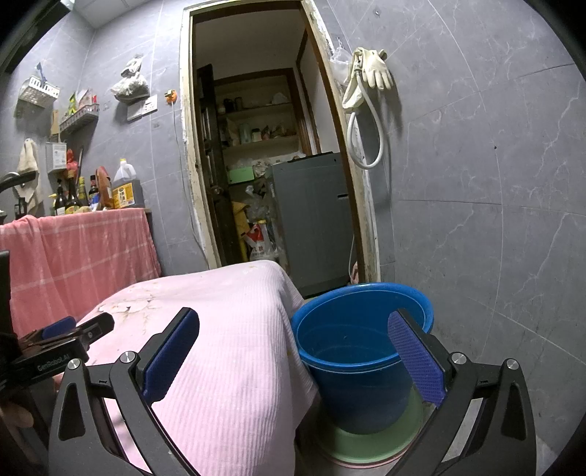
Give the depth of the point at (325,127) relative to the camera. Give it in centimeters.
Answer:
about 163.4 cm
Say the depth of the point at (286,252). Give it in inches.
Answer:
about 53.8 in
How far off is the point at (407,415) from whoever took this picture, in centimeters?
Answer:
about 33.9 cm
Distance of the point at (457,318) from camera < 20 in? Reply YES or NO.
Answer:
NO
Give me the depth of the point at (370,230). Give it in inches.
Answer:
about 39.1 in
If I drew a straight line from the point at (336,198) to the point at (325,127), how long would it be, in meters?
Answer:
about 0.732 m
